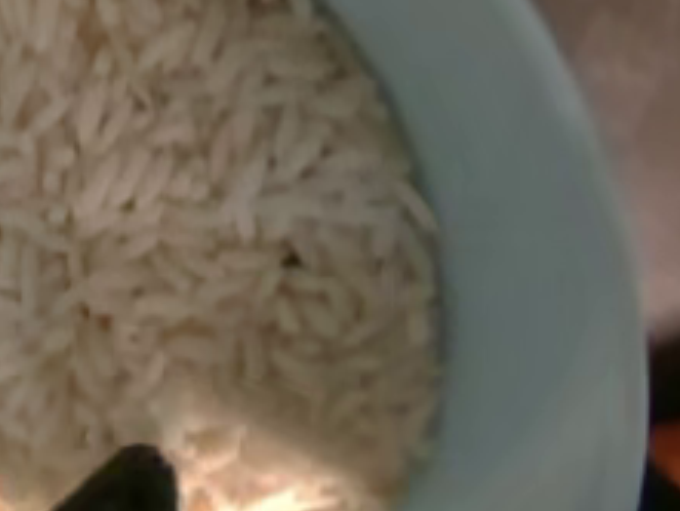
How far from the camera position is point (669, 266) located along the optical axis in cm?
12.4

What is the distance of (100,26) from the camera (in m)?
0.093

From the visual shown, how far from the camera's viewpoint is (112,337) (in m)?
0.103

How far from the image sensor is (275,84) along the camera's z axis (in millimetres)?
96

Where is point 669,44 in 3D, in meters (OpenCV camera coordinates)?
(0.038, -0.024, 0.112)

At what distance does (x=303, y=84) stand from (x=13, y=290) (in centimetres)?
3.6

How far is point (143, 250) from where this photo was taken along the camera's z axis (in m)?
0.100

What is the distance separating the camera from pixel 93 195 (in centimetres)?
9.8

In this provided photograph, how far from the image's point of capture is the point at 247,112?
0.315ft

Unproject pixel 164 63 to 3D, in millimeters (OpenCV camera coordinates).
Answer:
(-17, -18, 94)

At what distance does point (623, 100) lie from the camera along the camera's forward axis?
0.114 meters

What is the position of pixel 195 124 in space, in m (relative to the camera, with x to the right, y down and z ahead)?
(-0.014, -0.013, 0.096)

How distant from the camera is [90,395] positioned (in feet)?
0.343

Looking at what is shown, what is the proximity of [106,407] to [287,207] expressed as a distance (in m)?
0.028
